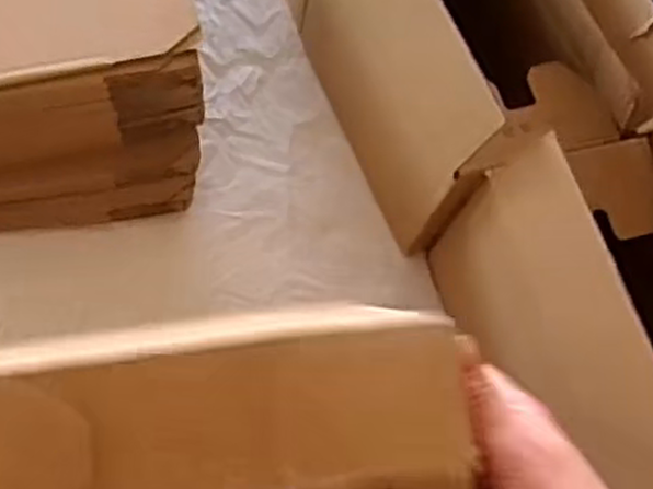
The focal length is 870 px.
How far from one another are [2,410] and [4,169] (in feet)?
1.163

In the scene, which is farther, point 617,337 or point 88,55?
point 88,55

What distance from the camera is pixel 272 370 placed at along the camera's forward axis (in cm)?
38.5

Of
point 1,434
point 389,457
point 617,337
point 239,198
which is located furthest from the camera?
point 239,198

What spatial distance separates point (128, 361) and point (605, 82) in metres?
0.396

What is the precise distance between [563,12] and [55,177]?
1.327 feet

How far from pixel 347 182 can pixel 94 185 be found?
0.704 ft

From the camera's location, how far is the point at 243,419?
380mm

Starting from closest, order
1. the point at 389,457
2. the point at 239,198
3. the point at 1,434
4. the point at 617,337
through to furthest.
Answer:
the point at 1,434 → the point at 389,457 → the point at 617,337 → the point at 239,198

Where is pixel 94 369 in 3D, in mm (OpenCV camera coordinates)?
(-95, 50, 357)

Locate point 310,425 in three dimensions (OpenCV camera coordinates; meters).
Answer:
(-0.008, 0.076, 0.388)

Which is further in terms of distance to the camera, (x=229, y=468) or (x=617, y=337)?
(x=617, y=337)

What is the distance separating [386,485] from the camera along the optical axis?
1.288ft

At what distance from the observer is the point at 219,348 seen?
37.7 centimetres

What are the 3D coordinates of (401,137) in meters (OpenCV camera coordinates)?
(0.055, -0.081, 0.650)

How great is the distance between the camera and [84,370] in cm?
35.5

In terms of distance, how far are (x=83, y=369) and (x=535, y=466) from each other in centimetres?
20.1

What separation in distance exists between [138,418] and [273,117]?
44.8 centimetres

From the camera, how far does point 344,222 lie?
2.429 ft

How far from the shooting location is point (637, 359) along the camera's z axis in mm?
504

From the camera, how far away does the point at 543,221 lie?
1.793ft

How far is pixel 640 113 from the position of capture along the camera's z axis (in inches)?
24.01

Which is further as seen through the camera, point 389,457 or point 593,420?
point 593,420
